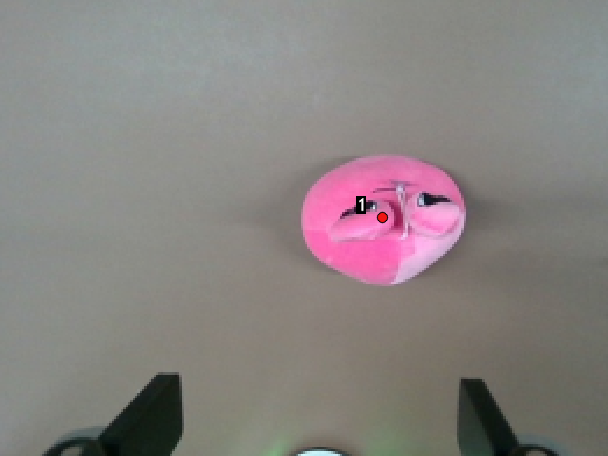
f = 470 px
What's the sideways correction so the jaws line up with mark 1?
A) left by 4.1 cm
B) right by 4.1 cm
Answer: B
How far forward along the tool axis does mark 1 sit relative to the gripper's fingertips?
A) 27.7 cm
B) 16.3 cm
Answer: A
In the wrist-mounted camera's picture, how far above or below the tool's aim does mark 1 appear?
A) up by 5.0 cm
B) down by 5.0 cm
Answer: A
